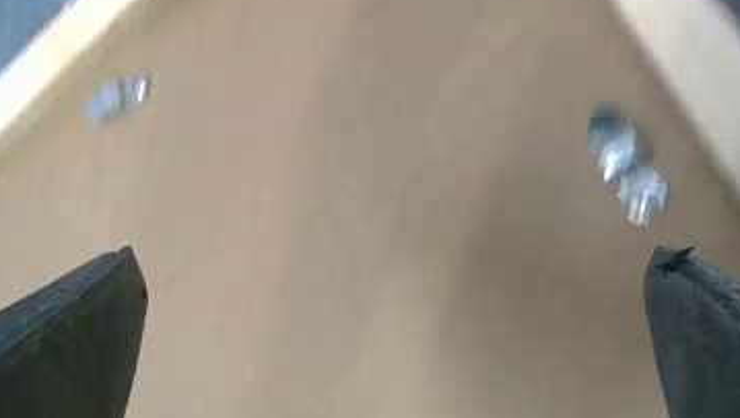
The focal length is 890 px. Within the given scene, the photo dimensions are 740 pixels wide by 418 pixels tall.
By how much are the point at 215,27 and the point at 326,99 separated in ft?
0.136

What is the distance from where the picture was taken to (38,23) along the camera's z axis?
27.6cm

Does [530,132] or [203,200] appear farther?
[203,200]

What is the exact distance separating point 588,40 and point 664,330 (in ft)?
0.230

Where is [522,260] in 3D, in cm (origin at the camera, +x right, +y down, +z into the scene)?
(3.3, 1.1, 19.4)

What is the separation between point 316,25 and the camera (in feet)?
0.724

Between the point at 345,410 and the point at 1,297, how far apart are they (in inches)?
5.05

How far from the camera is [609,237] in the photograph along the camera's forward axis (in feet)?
0.604

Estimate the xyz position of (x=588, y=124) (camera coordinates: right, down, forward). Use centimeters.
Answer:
(4.6, -1.8, 18.6)

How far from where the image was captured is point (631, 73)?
18.1 centimetres

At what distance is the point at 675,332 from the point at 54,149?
0.198m

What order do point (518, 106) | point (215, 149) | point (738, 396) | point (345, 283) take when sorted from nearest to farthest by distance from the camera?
point (738, 396), point (518, 106), point (345, 283), point (215, 149)

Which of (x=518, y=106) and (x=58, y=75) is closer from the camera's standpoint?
(x=518, y=106)

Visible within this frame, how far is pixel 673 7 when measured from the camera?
0.175 m

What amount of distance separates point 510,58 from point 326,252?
2.58 inches

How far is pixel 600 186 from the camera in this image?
7.27 inches

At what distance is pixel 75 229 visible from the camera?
0.265 metres

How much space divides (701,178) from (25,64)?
0.646ft

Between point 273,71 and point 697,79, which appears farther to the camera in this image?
point 273,71

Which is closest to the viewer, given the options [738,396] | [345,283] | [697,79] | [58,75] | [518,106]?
[738,396]

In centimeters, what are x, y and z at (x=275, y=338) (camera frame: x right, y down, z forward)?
(-2.4, 3.3, 22.8)

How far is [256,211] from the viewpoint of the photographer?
231mm

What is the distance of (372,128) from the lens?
0.213 metres
